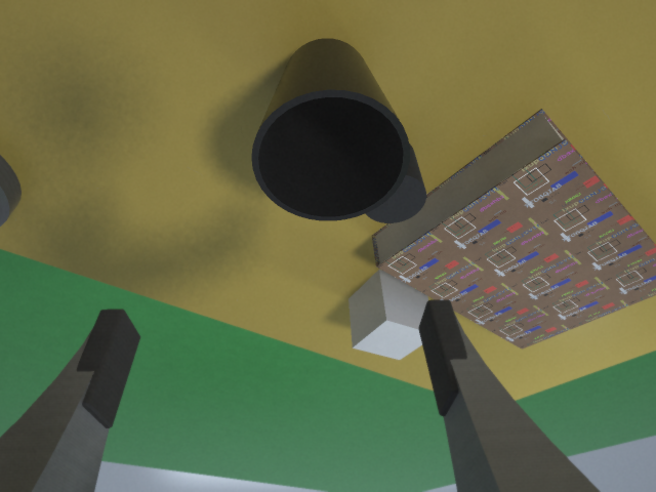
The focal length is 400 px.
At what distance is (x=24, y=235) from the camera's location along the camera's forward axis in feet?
1.027

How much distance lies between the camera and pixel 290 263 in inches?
13.76

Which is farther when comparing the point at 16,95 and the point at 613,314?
the point at 613,314

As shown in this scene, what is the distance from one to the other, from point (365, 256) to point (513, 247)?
11.6 cm

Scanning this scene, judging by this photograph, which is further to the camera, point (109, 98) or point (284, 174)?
point (109, 98)

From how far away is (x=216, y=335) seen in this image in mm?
2048

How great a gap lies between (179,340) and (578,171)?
2.129 metres

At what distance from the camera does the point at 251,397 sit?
8.752 feet

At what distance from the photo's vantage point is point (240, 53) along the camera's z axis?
0.215m

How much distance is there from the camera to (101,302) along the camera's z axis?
5.907 feet

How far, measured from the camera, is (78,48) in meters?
0.210

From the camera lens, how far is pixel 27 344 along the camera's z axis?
2.066 meters

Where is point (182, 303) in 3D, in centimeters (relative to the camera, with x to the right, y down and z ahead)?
(-14.3, 5.7, 39.1)

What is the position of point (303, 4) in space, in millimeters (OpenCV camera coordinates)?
(-12, -120, 199)

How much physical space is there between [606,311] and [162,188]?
1.267 feet

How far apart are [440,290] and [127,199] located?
252mm
